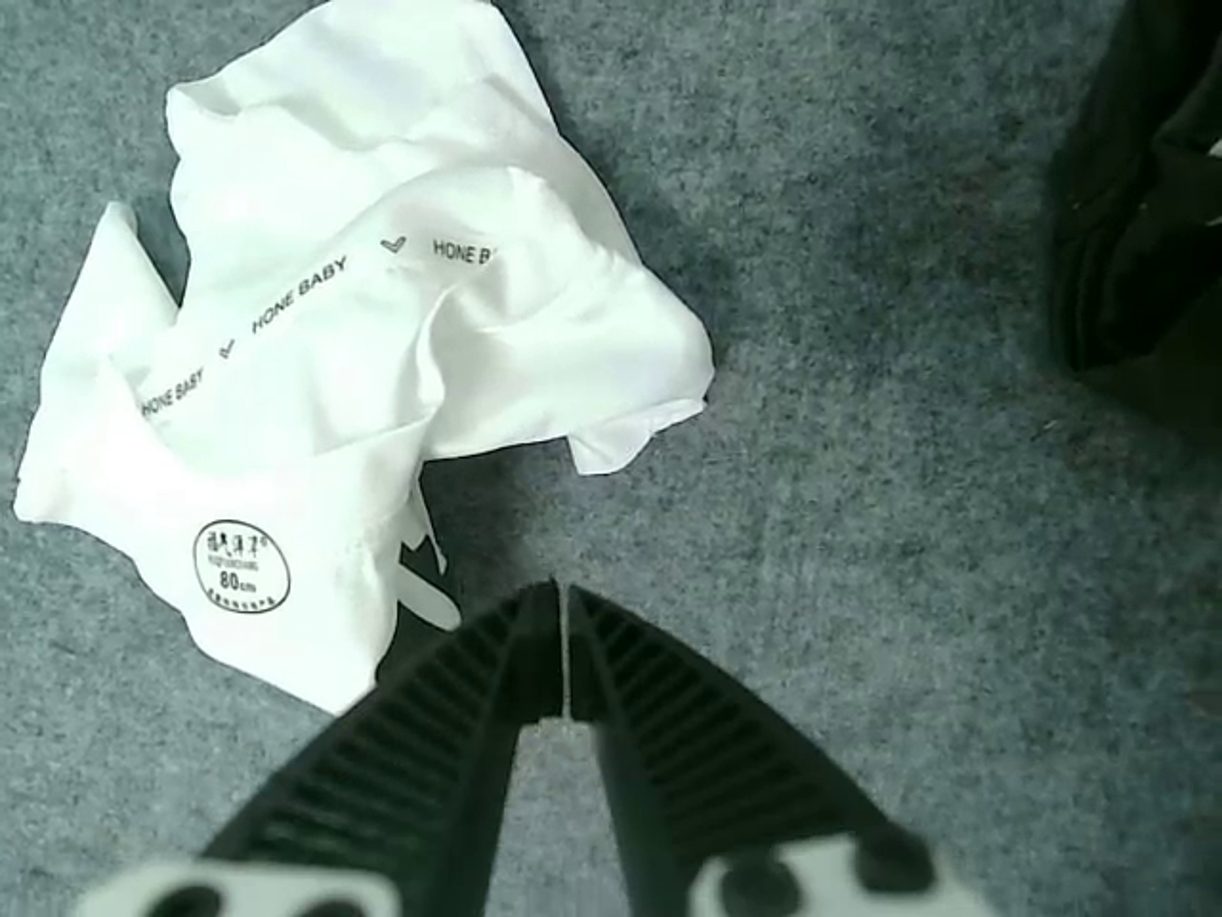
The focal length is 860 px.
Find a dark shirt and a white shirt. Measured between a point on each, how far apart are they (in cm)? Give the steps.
Dark shirt: pixel (1144, 230), depth ≈ 21.4 cm
White shirt: pixel (384, 325), depth ≈ 18.8 cm
Offset across the image ≈ 18.4 cm
Depth offset = 21.4 − 18.8 = 2.6 cm
Distance = √(offset across the image² + depth offset²) = √(18.4² + 2.6²) = 18.6 cm
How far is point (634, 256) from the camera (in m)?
0.237
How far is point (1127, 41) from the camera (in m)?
0.223
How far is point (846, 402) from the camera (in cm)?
24.1
